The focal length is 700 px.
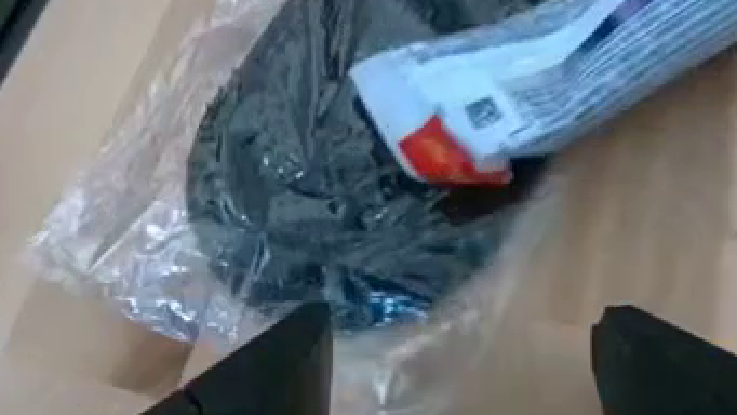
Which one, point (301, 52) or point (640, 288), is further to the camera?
point (301, 52)

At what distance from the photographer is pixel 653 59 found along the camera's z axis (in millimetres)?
129

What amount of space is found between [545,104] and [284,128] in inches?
2.52

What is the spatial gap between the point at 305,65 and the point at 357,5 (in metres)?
0.021

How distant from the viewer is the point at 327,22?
0.180 m

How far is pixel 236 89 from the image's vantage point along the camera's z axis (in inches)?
7.11

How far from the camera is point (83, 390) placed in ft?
0.524

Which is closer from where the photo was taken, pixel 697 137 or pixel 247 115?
pixel 697 137

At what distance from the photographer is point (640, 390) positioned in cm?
8.8

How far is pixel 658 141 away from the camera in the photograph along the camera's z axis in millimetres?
141

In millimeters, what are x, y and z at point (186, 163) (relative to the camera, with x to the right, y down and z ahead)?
(-46, -11, 179)

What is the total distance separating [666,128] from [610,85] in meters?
0.021

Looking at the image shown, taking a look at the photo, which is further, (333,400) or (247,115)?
(247,115)

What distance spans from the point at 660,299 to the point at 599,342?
0.097 ft

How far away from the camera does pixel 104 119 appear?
201 millimetres

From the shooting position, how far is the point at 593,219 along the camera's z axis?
0.453 feet

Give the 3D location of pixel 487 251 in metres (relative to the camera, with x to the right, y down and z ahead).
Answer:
(0.024, 0.009, 0.141)
